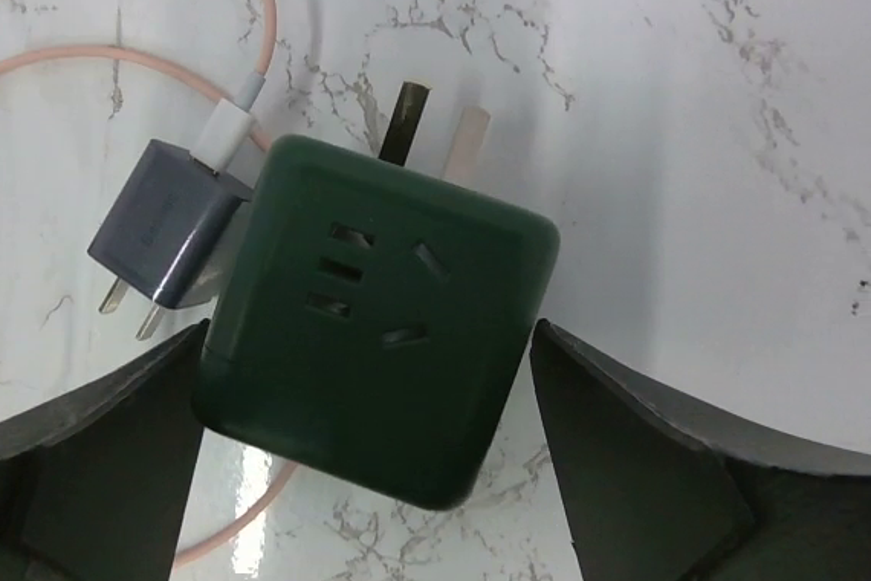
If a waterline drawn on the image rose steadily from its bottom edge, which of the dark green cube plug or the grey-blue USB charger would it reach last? The grey-blue USB charger.
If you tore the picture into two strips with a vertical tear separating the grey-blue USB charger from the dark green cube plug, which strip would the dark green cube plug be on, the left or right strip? Right.
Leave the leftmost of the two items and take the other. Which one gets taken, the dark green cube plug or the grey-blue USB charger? The dark green cube plug.
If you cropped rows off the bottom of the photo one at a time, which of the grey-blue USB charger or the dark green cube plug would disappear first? The dark green cube plug.
